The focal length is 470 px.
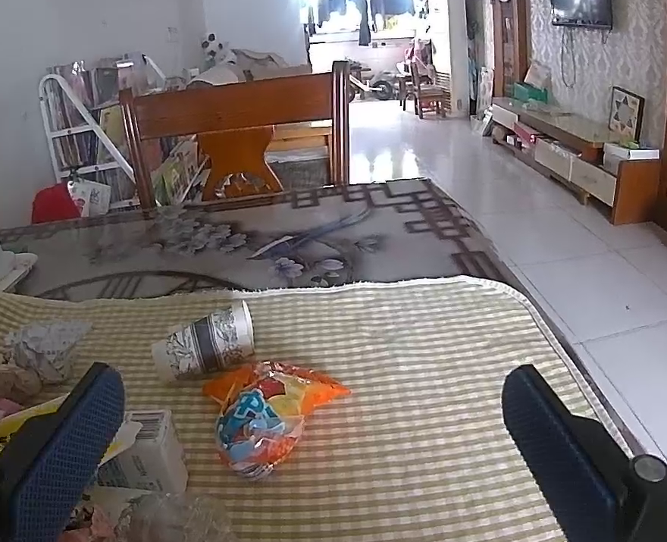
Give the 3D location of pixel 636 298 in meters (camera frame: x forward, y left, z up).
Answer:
(1.650, -1.264, -0.133)

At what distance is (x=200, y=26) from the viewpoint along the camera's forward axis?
10.350 feet

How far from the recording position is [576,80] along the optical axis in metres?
2.871

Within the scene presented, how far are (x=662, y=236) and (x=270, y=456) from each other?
2584mm

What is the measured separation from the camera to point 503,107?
3483 mm

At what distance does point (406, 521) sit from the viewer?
9.86 inches

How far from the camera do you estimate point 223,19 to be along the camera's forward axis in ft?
10.481

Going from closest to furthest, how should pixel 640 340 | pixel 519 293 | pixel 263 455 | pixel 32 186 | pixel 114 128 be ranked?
pixel 263 455 < pixel 519 293 < pixel 32 186 < pixel 114 128 < pixel 640 340

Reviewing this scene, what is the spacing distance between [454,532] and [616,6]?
3.181 meters

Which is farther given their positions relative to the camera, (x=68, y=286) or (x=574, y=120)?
(x=574, y=120)

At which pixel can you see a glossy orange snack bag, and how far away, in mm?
[267, 411], 262 mm

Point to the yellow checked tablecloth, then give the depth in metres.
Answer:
(427, 524), 0.247 metres

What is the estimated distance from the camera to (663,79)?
6.470ft

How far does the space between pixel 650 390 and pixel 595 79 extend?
234.6 centimetres

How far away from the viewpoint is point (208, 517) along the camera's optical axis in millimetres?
215

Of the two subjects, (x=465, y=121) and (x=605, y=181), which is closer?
(x=605, y=181)

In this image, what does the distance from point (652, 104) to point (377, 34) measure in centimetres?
348.4

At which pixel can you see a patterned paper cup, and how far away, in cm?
(203, 342), 35.8 cm

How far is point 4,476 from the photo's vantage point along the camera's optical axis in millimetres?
61

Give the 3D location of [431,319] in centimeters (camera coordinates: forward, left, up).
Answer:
(43.2, -9.2, -4.6)
